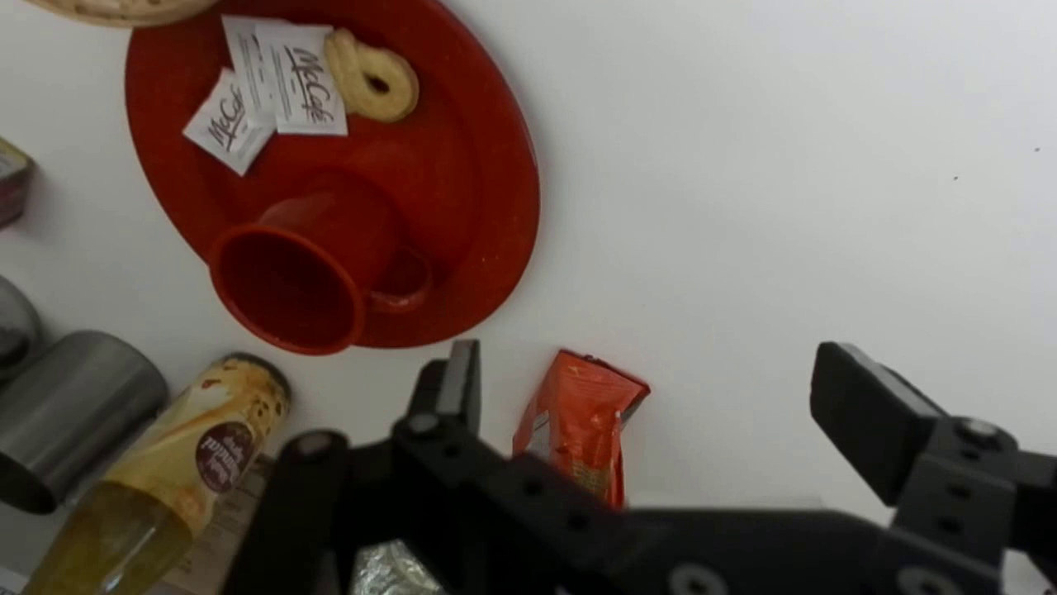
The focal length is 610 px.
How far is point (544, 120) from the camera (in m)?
0.352
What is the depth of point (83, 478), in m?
0.533
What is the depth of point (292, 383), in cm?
53.9
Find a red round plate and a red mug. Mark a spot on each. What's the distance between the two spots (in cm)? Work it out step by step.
Red round plate: at (449, 162), depth ≈ 38.0 cm
Red mug: at (320, 242), depth ≈ 33.2 cm
Difference across the image ≈ 8.4 cm
Depth difference = 38.0 - 33.2 = 4.8 cm
Straight-line distance = sqrt(difference across the image^2 + depth difference^2) = sqrt(8.4^2 + 4.8^2) = 9.7 cm
